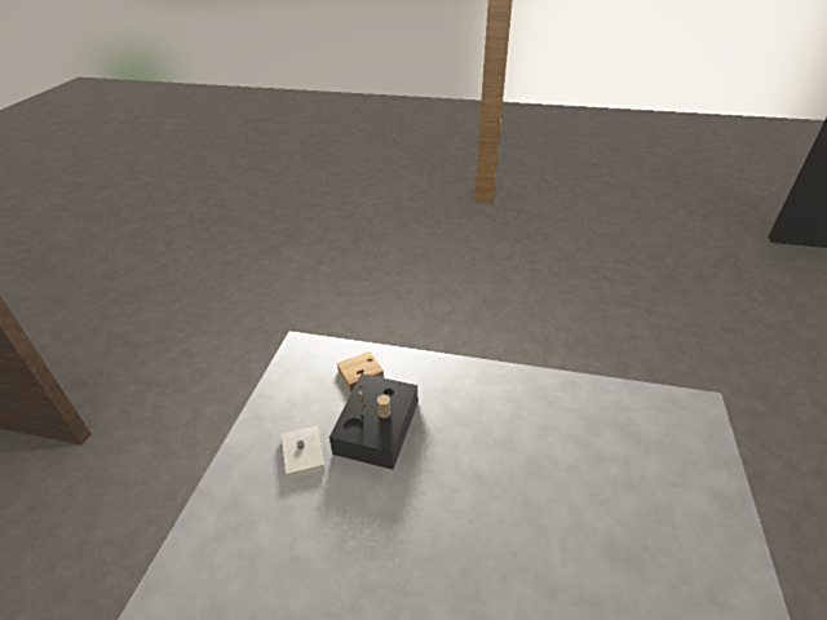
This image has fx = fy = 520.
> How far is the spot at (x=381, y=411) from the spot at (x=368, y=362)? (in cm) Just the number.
22
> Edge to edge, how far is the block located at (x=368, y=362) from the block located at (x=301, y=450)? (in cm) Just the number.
13
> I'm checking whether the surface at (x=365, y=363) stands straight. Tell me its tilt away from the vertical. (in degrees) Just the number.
89
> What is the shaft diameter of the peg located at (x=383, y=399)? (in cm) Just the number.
3
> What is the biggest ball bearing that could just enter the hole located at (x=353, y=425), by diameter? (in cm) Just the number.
4
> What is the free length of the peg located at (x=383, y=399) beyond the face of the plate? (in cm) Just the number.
4
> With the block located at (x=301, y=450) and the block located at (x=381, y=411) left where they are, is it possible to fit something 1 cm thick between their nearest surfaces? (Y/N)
Y
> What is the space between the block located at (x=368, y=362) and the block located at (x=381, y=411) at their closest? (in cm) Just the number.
1
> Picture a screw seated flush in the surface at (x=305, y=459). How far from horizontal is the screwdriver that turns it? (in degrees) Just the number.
90
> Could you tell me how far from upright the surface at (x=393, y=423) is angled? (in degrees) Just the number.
88
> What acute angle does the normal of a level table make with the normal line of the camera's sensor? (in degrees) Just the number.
50
